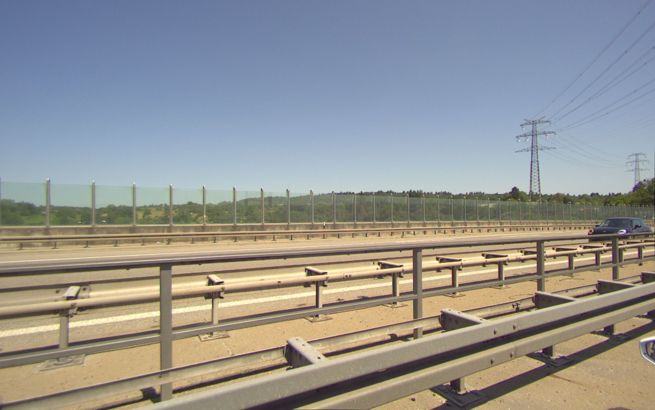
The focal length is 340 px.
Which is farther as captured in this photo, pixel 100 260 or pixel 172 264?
pixel 100 260

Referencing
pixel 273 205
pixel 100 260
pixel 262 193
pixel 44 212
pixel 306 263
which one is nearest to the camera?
pixel 306 263

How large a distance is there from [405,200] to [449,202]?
590 centimetres

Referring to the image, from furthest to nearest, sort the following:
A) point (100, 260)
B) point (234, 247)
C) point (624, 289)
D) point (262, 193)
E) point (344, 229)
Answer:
point (344, 229) > point (262, 193) > point (234, 247) > point (100, 260) > point (624, 289)

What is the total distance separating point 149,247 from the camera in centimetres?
1755

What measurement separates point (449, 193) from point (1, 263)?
32894 mm

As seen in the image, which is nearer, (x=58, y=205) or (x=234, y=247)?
(x=234, y=247)

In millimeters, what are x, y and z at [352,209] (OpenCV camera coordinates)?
(1923, 181, 28385)

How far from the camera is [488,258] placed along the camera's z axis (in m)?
6.17

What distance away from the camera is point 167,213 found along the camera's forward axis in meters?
21.1

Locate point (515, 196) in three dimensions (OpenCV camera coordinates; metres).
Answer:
(22.46, -1.26, 40.61)

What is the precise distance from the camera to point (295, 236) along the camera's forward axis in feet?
81.4

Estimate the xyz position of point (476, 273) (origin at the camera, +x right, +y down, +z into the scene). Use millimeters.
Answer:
(3551, 1542, 8173)

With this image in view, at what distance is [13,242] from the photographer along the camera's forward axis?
17.3 m

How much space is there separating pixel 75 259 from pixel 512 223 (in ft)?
128

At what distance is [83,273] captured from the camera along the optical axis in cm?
881

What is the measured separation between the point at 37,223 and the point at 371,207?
73.0 ft

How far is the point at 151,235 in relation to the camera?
19.4m

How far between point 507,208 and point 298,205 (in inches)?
1342

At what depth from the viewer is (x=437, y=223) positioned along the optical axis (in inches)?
1305

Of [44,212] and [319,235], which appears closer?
[44,212]

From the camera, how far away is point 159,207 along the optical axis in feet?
68.3

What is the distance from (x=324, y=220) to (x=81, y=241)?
51.3 feet
